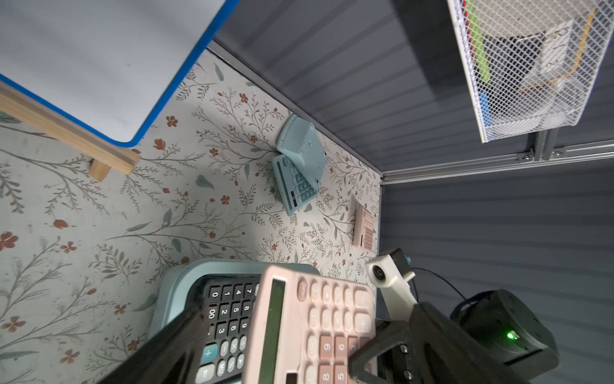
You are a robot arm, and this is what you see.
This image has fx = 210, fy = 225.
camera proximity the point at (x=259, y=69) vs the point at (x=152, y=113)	point at (x=152, y=113)
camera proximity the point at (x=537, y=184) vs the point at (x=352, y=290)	point at (x=352, y=290)
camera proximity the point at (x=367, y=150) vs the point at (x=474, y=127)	point at (x=474, y=127)
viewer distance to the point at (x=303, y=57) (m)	0.423
